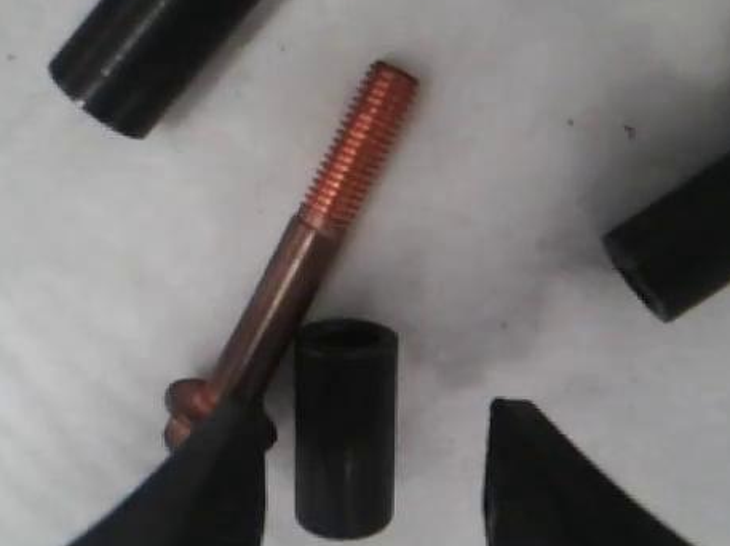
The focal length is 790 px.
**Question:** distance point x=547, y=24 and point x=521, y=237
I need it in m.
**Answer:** 0.036m

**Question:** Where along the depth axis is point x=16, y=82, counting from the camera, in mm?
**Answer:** 131mm

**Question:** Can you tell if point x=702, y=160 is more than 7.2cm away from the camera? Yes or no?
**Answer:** yes

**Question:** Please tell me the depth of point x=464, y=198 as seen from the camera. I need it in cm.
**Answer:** 13.7cm

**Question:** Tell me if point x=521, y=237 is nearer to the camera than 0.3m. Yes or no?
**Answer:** yes

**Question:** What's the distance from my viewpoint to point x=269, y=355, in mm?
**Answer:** 134mm

